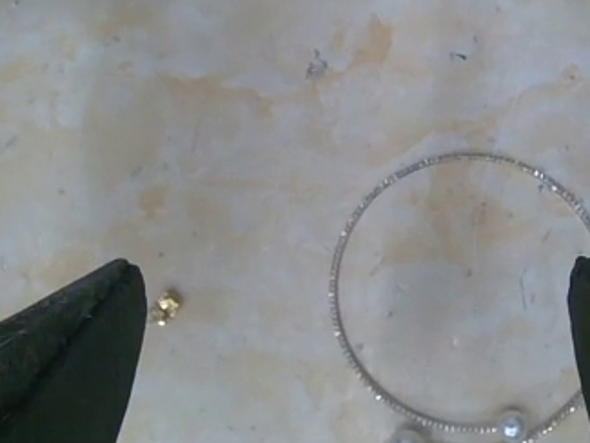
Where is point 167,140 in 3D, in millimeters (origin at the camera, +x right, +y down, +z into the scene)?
(-52, -34, 333)

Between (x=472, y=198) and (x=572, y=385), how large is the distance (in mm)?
79

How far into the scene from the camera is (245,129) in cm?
32.4

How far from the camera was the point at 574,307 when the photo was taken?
0.472ft

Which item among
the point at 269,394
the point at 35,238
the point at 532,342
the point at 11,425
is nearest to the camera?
the point at 11,425

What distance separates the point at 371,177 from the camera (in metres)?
0.309

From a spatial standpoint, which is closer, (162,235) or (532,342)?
(532,342)

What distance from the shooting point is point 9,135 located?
353 millimetres

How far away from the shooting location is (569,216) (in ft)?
0.947

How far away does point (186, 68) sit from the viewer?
332 mm

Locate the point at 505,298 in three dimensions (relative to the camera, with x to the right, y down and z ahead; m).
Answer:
(0.080, 0.029, 0.294)

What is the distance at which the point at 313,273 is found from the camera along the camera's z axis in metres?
0.314

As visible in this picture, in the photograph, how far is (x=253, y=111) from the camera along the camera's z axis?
32.4 centimetres

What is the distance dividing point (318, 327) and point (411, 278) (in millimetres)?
41

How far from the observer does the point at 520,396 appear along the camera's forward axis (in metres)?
0.291

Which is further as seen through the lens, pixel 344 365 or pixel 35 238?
pixel 35 238

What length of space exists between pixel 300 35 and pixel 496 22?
0.261 ft

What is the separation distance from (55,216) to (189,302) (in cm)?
7.1

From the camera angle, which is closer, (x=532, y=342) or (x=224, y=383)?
(x=532, y=342)

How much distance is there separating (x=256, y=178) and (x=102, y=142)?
2.77 inches

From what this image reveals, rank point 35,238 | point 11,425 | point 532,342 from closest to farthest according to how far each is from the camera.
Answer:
point 11,425
point 532,342
point 35,238

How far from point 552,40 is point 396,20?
0.204 ft

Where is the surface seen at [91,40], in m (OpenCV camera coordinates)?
(-0.087, -0.078, 0.344)
